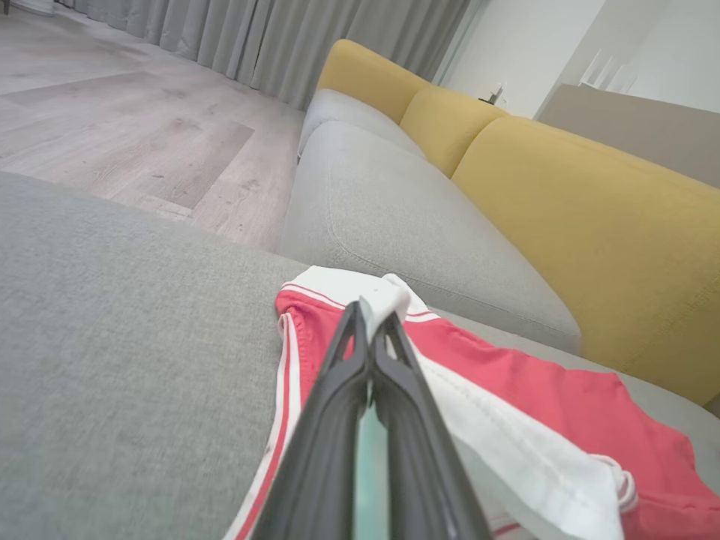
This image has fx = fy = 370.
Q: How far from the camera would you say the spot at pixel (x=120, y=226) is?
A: 30.1 centimetres.
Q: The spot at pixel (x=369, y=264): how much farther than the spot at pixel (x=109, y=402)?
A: 36.5 centimetres.
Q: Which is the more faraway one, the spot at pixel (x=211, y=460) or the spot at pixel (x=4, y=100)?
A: The spot at pixel (x=4, y=100).
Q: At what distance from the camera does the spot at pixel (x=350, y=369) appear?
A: 7.9 centimetres.
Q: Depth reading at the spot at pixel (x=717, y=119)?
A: 92.9 centimetres.
